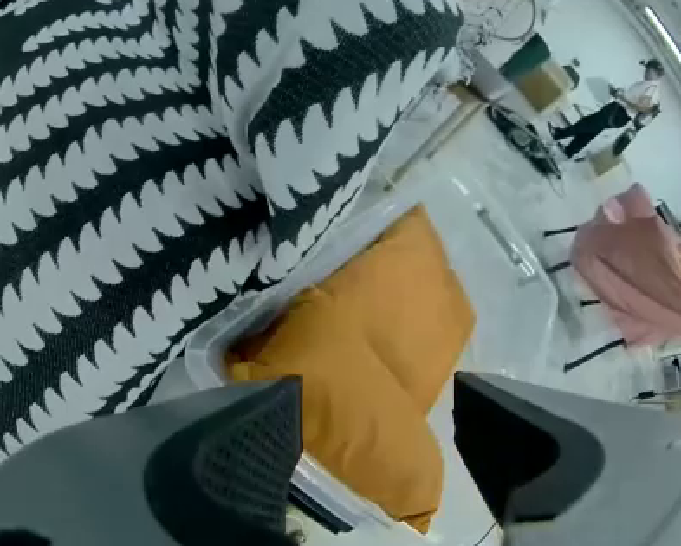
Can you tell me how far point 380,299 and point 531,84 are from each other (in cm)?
422.6

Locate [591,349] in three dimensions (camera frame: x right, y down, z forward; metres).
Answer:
(1.430, 0.497, 1.103)

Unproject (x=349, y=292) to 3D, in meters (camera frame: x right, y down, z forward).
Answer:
(0.014, 0.032, 0.436)

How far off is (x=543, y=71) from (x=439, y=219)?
12.982ft

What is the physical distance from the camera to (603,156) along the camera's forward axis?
11.093 feet

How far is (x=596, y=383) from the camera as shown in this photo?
3.392ft

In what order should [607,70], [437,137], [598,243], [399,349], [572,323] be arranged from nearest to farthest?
1. [399,349]
2. [437,137]
3. [598,243]
4. [572,323]
5. [607,70]

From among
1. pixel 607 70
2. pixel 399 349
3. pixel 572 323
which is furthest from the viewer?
pixel 607 70

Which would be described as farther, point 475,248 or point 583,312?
point 583,312

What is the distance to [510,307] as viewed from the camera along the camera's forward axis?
1.971 feet

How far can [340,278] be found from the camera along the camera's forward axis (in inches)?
17.72

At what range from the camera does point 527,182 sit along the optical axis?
1.403 metres

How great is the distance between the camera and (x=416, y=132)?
3.338 feet

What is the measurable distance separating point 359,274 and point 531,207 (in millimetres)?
1435

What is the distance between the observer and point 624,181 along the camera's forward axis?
96.01 inches

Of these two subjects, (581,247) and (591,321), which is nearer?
(581,247)

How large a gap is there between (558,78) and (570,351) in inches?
155.55

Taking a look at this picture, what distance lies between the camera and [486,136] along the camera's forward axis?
1.362m

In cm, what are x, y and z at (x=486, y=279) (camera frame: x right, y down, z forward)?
(37.5, 2.4, 61.8)

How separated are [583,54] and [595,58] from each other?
10.01 inches

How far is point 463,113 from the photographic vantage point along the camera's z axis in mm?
501

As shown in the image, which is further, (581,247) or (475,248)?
(581,247)

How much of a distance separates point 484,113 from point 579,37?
466.1 centimetres
